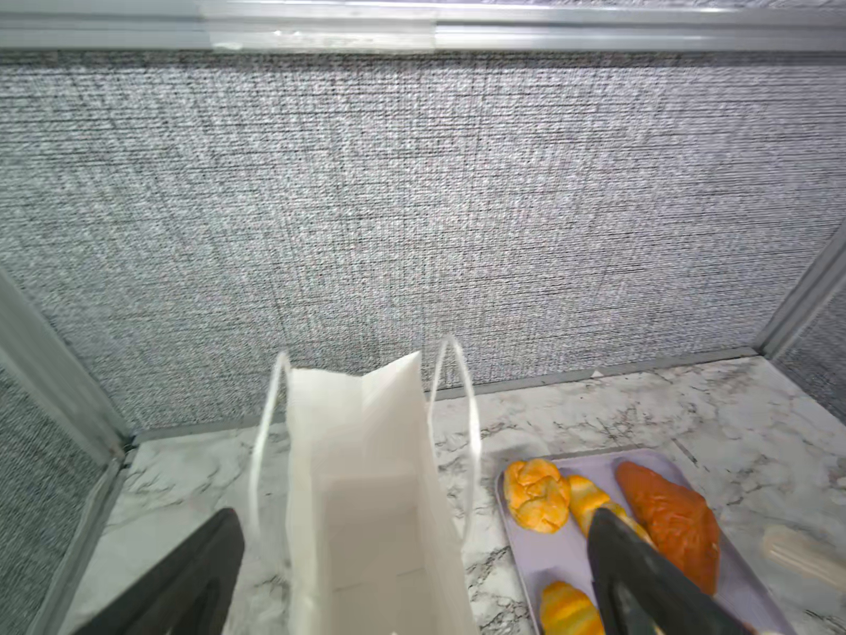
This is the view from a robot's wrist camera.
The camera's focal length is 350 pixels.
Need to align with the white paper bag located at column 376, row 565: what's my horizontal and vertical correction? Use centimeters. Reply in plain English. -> 3.9 cm to the left and 33.8 cm down to line up with the white paper bag.
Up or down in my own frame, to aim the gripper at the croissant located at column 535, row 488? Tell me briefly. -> Shift down.
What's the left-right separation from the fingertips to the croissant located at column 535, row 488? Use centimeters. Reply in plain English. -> 15.8 cm to the right to line up with the croissant located at column 535, row 488.
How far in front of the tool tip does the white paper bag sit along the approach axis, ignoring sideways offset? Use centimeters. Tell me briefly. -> The white paper bag: 19.6 cm.
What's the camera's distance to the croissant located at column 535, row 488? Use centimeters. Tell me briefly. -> Estimated at 44.5 cm.
